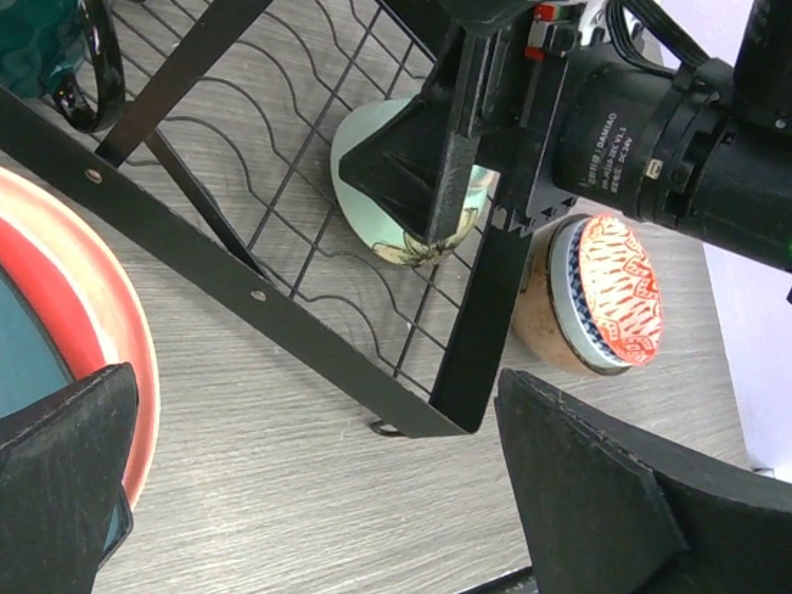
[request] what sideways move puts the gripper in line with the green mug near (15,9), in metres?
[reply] 0.117 m to the left.
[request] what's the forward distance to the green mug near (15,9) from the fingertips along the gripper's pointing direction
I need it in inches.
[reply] Around 6.3 in forward.
